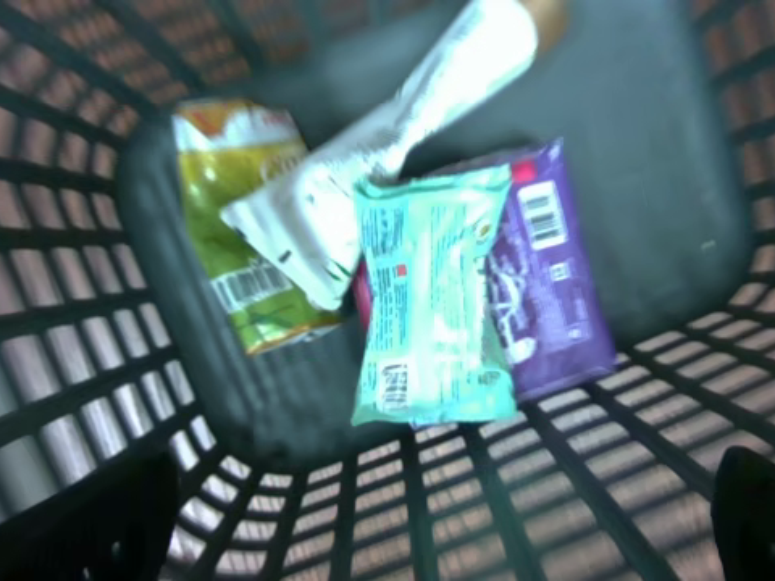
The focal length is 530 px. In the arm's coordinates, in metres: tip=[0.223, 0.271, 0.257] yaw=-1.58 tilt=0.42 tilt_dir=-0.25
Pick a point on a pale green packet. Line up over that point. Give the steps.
Pale green packet: at (436, 380)
Spot straight below the gripper: (398, 342)
Error right in the image ~ 0.018 m
Error up in the image ~ -0.018 m
Image right, in the arm's axes = (cos(yaw), sin(yaw)) = (cos(-1.58), sin(-1.58)) = (-0.009, -1.000)
Image up, in the arm's axes = (-sin(yaw), cos(yaw)) = (1.000, -0.009)
Move = error right * image right + error up * image up = 0.018 * (-0.009, -1.000) + (-0.018) * (1.000, -0.009) = (-0.018, -0.018) m
Goal = tip + move = (0.223, 0.271) + (-0.018, -0.018) = (0.205, 0.253) m
Distance to move = sqrt((-0.018)**2 + (-0.018)**2) = 0.025 m
Already lined up (within 0.02 m)? 0.025 >= 0.02, so no
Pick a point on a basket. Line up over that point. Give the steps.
Basket: at (748, 113)
Spot straight below the gripper: (398, 342)
Error right in the image ~ 0.199 m
Error up in the image ~ 0.126 m
Image right, in the arm's axes = (cos(yaw), sin(yaw)) = (cos(-1.58), sin(-1.58)) = (-0.009, -1.000)
Image up, in the arm's axes = (-sin(yaw), cos(yaw)) = (1.000, -0.009)
Move = error right * image right + error up * image up = 0.199 * (-0.009, -1.000) + 0.126 * (1.000, -0.009) = (0.124, -0.200) m
Goal = tip + move = (0.223, 0.271) + (0.124, -0.200) = (0.347, 0.071) m
Distance to move = sqrt(0.124**2 + (-0.200)**2) = 0.235 m
Already lined up (within 0.02 m)? 0.235 >= 0.02, so no
